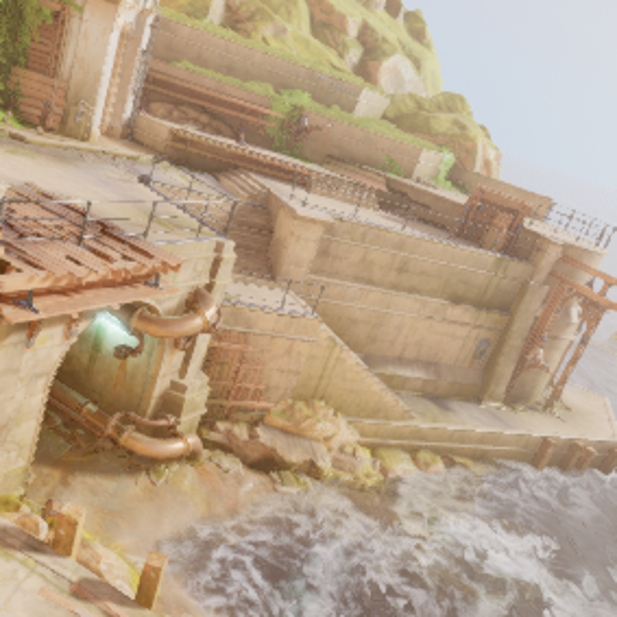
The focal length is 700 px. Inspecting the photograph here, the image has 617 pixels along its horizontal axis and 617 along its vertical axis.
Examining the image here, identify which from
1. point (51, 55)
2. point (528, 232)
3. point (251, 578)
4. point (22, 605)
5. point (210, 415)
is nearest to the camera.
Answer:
point (22, 605)

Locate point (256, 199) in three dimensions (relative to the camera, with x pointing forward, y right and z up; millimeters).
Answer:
(24619, -1932, 3683)

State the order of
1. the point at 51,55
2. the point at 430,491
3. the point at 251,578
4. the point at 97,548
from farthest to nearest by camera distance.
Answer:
the point at 430,491
the point at 51,55
the point at 251,578
the point at 97,548

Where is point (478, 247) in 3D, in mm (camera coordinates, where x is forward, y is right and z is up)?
(28563, 6555, 2255)

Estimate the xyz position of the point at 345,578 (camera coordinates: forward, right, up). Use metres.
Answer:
(18.73, 0.96, -7.48)

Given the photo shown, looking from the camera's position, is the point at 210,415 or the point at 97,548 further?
the point at 210,415

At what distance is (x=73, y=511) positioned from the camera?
12.3 metres

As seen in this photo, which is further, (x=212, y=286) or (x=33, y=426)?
(x=212, y=286)

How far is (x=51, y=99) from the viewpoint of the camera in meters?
23.0

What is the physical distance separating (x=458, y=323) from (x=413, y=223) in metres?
4.45

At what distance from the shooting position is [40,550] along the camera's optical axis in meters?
12.2

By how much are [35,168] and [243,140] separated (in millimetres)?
11209

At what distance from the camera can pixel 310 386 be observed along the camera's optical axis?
73.3ft

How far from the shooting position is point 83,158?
21885 millimetres

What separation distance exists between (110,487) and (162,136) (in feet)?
46.1

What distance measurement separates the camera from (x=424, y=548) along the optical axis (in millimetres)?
21101

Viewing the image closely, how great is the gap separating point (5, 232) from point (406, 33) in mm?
35410

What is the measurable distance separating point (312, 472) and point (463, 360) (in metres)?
9.84

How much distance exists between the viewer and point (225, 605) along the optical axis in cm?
1594

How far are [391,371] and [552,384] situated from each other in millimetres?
11462

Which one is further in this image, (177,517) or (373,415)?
(373,415)

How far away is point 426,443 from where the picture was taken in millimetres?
25533

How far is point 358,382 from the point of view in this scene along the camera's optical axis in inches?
913
